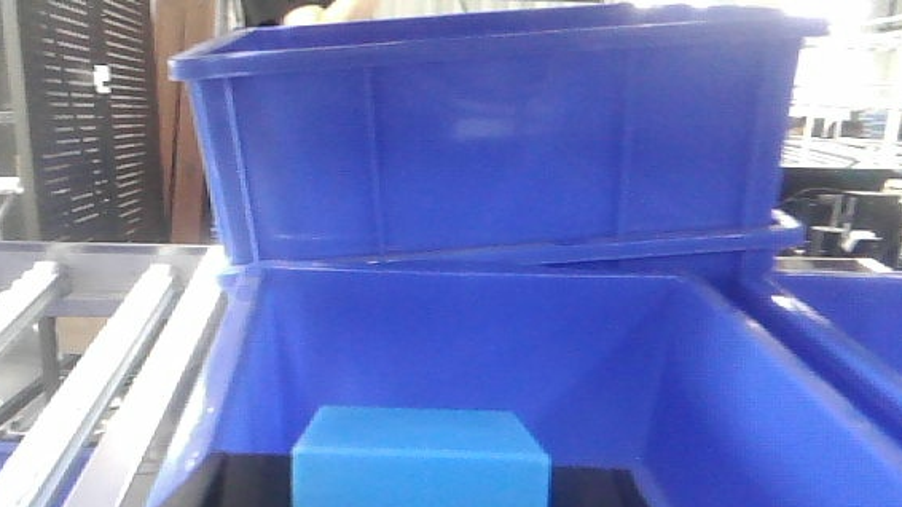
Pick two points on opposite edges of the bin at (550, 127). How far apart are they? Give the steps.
True span: about 43.0 cm
Edge pixels: (203, 149), (787, 112)
Apparent span = sqrt((787 - 203)^2 + (149 - 112)^2) = 585 px
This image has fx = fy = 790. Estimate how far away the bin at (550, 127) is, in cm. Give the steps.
Depth = focal length * true span / apparent span = 790 * 43.0 / 585 = 58.1 cm
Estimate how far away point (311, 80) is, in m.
0.57
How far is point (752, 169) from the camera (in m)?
0.61
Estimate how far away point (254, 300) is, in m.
0.54
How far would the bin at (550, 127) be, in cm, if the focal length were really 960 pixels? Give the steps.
Depth = focal length * true span / apparent span = 960 * 43.0 / 585 = 70.6 cm
